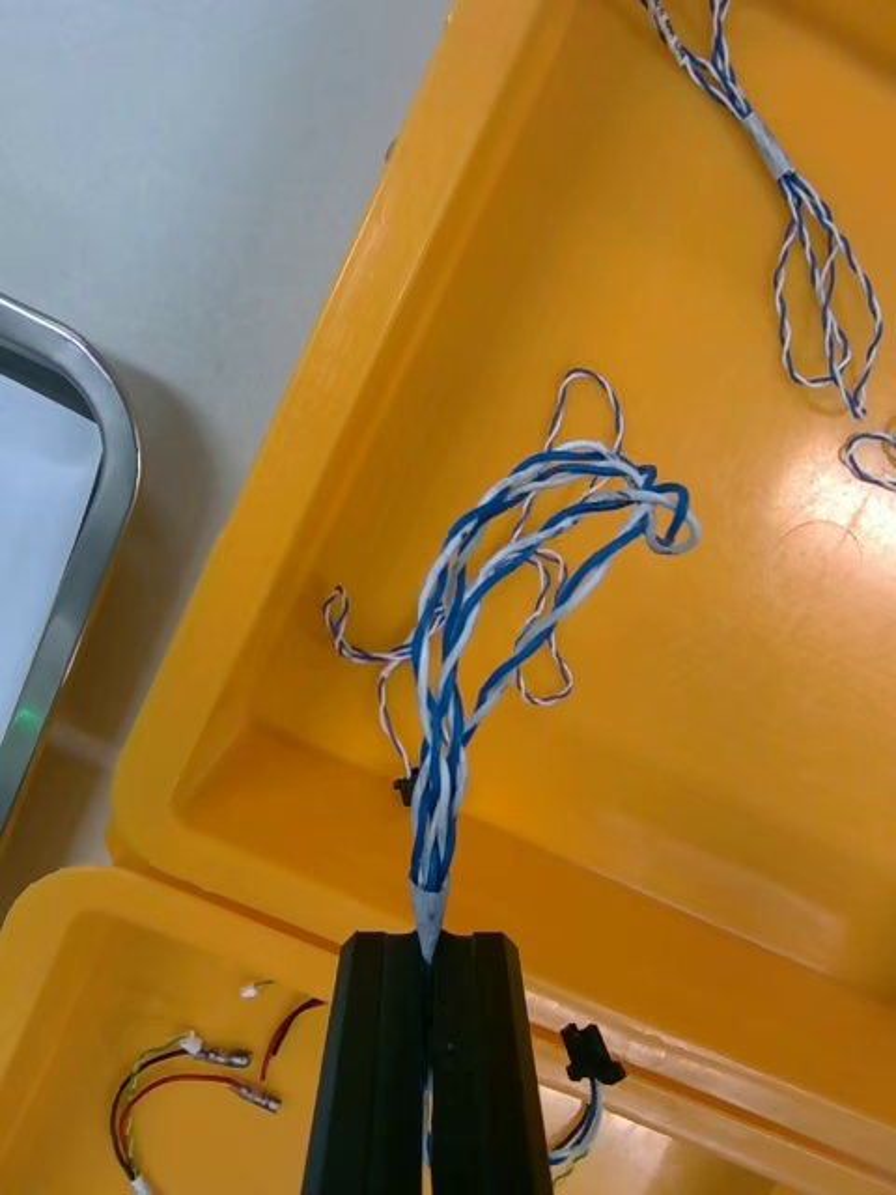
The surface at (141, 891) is 6.7 centimeters above the tabletop.
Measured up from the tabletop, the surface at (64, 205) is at 0.0 centimeters.
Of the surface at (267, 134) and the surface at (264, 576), the surface at (267, 134) is lower.
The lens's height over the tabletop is 24.0 centimeters.
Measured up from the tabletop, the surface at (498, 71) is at 6.5 centimeters.
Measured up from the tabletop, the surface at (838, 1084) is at 5.2 centimeters.
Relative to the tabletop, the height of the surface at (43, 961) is 6.8 centimeters.
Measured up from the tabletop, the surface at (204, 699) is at 6.6 centimeters.
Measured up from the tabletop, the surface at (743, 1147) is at 6.2 centimeters.
